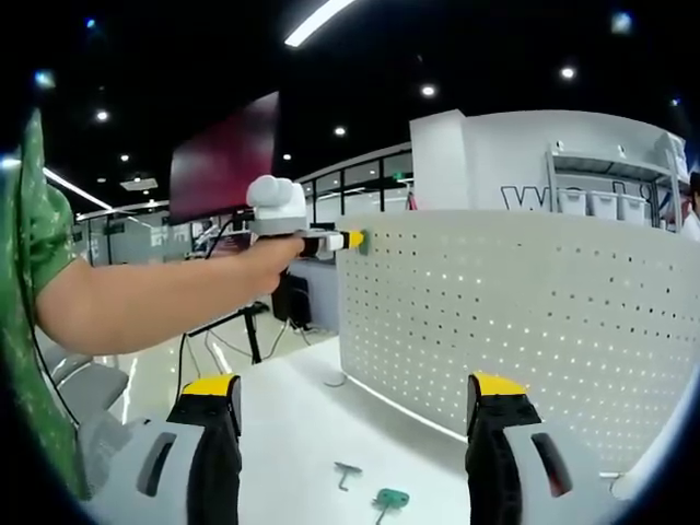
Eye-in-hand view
**Question:** The white table at [317, 436] is how far from the green hook at [364, 241]?
**Answer:** around 0.366 metres

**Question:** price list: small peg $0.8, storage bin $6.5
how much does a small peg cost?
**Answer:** a small peg costs $0.8.

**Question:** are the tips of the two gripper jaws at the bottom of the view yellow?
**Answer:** yes, both jaws have yellow tips.

**Question:** Would you say the white perforated mounting plate at [525, 317] or the white table at [317, 436] is farther from the camera?
**Answer:** the white table

**Question:** From this vantage point, how far off is the green hook at [364, 241]?
**Answer:** around 0.408 metres

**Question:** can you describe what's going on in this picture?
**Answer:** someone in a green patterned top is reaching out with a white and black gripper-like device toward the edge of a big board full of holes. the board stands on a white surface with a couple of small greenish pieces lying on it. behind it there's an indoor space with a dark ceiling, spotlights and a large screen.

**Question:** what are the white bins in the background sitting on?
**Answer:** they're sitting on a metal shelf rack.

